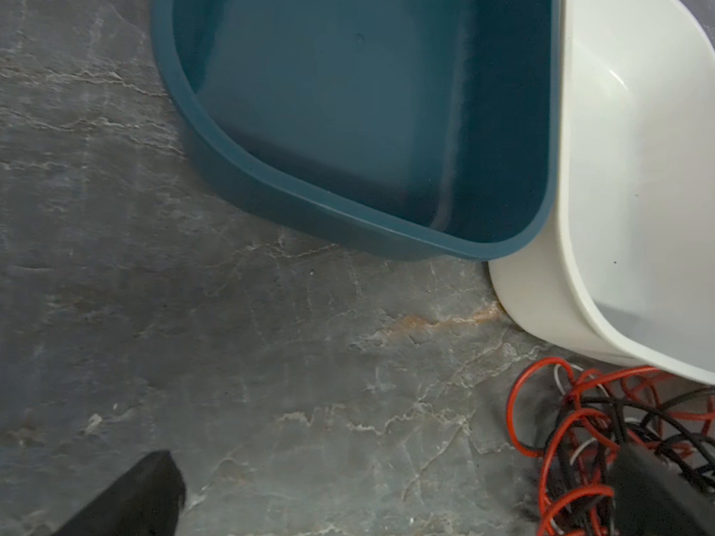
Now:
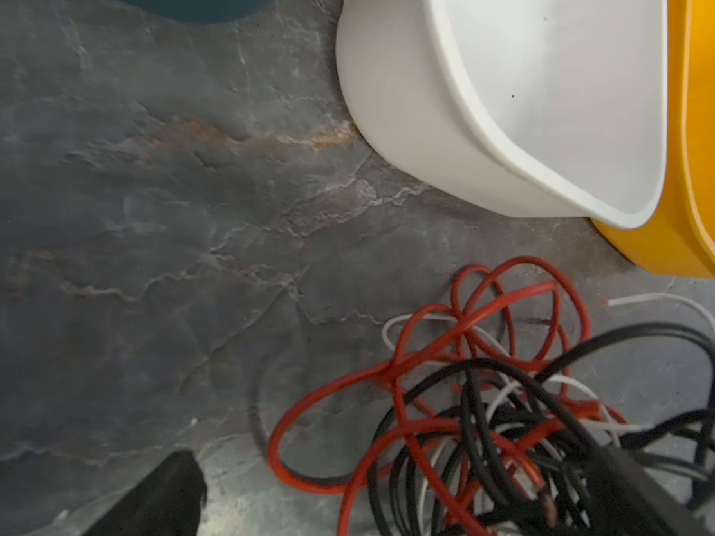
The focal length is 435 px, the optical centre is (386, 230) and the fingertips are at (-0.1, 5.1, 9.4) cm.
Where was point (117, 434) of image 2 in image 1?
[372, 523]
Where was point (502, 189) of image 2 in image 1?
[614, 356]
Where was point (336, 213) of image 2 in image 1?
[490, 369]
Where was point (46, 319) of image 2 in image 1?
[340, 445]
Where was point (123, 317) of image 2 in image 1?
[375, 445]
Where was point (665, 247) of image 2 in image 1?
out of view
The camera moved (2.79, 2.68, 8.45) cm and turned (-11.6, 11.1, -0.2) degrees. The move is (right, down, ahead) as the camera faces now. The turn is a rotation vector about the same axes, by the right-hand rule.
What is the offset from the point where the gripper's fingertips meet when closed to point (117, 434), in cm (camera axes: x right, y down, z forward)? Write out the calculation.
Match in image 1: (372, 523)
Lens distortion: small
Without the rotation = (372, 523) rotated by (11.6, -11.1, 0.2) degrees = (291, 414)
Disparity in x = 291 - 117 = 174 px
Pixels from centre = 291 - 386 = -95 px
Depth = (focal length * move right - pixels from centre * move ahead) / disparity = (435 * 2.79 - (-95) * 8.45) / 174 = (1213.65 - (-802.75)) / 174 = 2016.4 / 174 = 11.6 cm
Right of the camera ≈ -7.2 cm
Down from the camera ≈ 5.1 cm
Offset = (right, down, depth) - fingertips = (-7.2, 5.1, 11.6) - (-0.1, 5.1, 9.4) = (-7.1, 0.0, 2.2) cm
Between the fingers? no
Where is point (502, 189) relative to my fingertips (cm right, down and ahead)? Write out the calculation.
Match in image 1: (614, 356)
Lens distortion: small, but non-square pixels can throw off triangulation
Depth ≈ 16.2 cm
Right of the camera = (x - centre x) * depth / focal length = (502 - 386) * 16.2 / 435 = 4.3 cm
Down from the camera = (y - centre y) * depth / focal length = (189 - 230) * 16.2 / 435 = -1.5 cm
Offset = (right, down, depth) - fingertips = (4.3, -1.5, 16.2) - (-0.1, 5.1, 9.4) = (4.4, -6.6, 6.8) cm
Between the fingers? no
